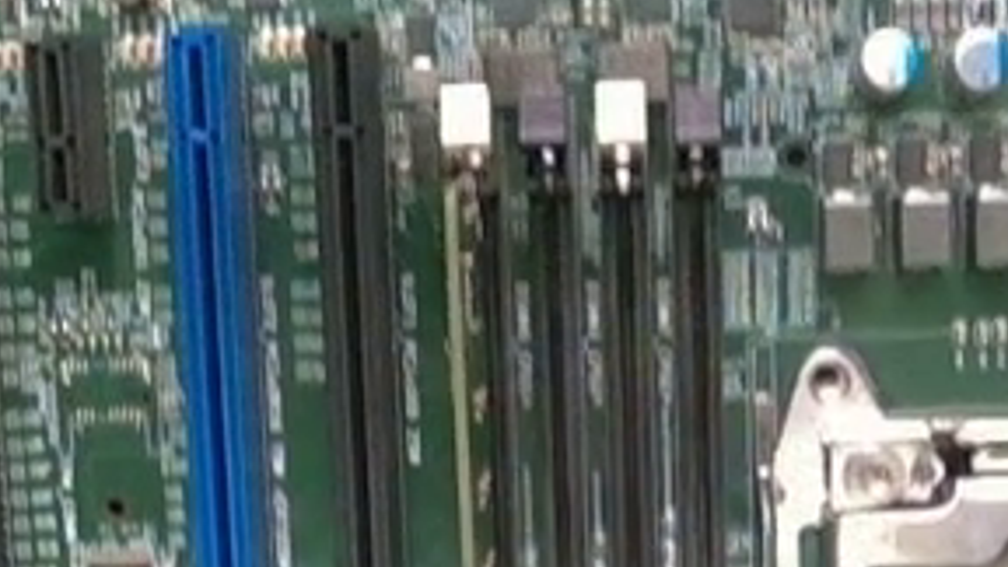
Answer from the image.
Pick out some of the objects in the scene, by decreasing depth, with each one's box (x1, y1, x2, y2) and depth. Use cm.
1. black expansion slot: [24, 35, 116, 224]; 19.2 cm
2. cylindrical capacitor: [854, 24, 924, 105]; 18.8 cm

